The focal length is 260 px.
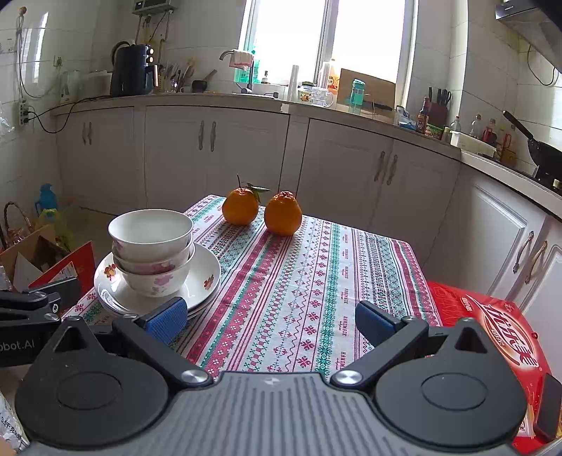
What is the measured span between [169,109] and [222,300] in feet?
3.646

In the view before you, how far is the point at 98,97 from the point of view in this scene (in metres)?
1.124

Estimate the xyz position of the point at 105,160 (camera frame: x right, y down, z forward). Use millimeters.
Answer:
(-989, -479, 1278)

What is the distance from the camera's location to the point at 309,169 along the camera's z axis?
3.736ft

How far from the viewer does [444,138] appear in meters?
1.143

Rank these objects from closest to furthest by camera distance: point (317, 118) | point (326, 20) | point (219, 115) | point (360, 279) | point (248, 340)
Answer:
1. point (248, 340)
2. point (360, 279)
3. point (317, 118)
4. point (219, 115)
5. point (326, 20)

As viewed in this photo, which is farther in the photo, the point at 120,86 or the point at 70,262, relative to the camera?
the point at 120,86

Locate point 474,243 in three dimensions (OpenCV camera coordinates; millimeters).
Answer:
(805, 11, 810)

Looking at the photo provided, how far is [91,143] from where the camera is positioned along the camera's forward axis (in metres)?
1.237

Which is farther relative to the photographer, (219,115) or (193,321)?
(219,115)

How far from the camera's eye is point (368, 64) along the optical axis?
131.2cm

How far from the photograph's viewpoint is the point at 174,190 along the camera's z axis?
4.271 ft

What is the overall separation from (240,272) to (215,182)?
911 mm

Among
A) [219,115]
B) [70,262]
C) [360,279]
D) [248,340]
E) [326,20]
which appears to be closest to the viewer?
[248,340]

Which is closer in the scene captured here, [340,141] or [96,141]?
[340,141]

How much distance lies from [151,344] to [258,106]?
1.127 meters

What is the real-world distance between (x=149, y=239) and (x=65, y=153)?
168.8 cm

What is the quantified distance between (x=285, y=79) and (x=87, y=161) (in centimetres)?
135.6

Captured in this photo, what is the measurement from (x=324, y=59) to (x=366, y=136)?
77.2 centimetres

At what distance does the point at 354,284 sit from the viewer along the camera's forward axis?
0.448 m

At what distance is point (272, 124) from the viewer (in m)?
1.070

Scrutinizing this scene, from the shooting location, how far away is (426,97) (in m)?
1.226

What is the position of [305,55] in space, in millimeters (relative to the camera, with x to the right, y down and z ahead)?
(213, -1190, 1363)
